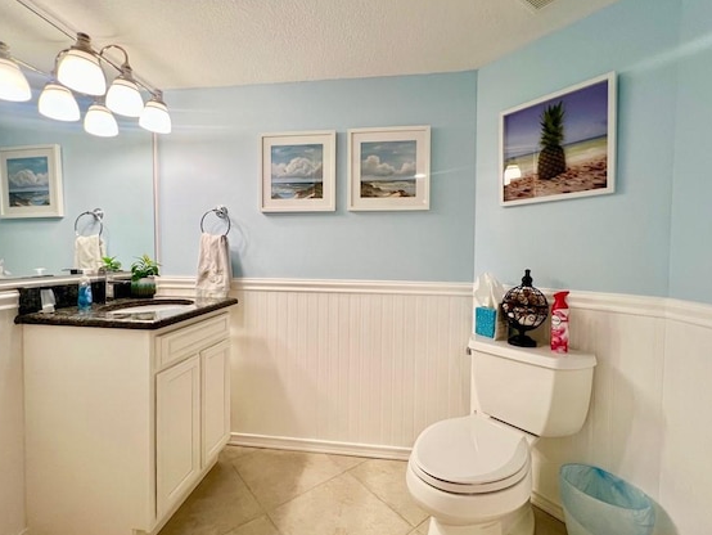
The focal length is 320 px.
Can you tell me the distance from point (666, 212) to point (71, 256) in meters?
2.59

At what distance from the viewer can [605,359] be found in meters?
1.37

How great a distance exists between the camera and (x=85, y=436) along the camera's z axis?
1190 millimetres

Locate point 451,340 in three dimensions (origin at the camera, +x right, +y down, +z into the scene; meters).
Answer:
(0.54, 0.42, 1.85)

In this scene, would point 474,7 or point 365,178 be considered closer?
point 474,7

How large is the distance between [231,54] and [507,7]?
1.32 metres

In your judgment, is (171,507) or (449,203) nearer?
(171,507)

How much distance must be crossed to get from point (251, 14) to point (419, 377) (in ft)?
6.55

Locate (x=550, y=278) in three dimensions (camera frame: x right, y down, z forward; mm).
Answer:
(913, 51, 1536)

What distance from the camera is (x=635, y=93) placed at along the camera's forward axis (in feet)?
4.22

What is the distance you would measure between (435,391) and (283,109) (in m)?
1.90

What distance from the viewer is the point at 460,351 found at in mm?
1846

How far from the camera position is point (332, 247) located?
192 cm

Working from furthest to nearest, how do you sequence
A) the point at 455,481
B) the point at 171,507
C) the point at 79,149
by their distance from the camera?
the point at 79,149 → the point at 171,507 → the point at 455,481

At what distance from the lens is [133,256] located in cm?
188

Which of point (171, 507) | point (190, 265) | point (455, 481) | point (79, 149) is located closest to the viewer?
point (455, 481)

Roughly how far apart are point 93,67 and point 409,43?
55.2 inches

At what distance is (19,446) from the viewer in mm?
1213

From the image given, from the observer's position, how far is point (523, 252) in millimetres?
1629

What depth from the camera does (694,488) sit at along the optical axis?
1138 mm

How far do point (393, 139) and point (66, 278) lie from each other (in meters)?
1.80

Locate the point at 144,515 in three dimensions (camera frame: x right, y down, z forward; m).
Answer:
(-0.80, 0.93, 1.17)

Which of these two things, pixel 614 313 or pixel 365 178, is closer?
pixel 614 313
